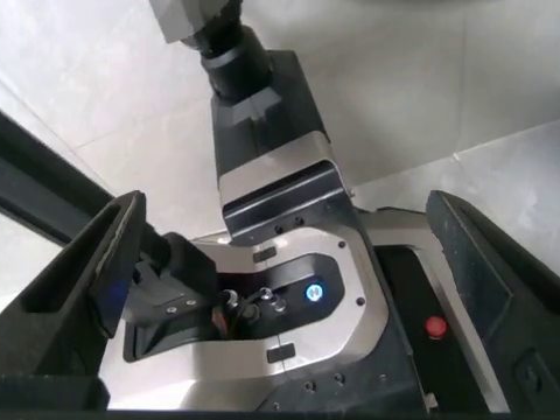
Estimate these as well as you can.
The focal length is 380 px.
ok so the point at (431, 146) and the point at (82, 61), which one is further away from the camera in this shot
point at (431, 146)

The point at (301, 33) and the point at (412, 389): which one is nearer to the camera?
point at (412, 389)

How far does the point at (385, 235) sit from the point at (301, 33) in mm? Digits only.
378

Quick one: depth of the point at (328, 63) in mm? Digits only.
724

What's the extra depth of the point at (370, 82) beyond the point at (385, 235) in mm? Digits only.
132

